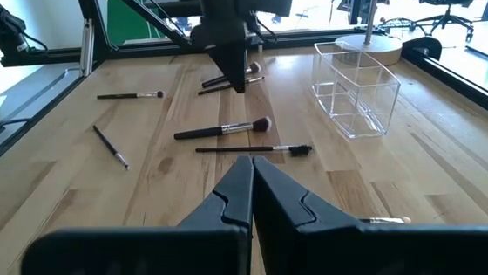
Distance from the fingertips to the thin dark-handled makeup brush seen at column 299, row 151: 268 mm.
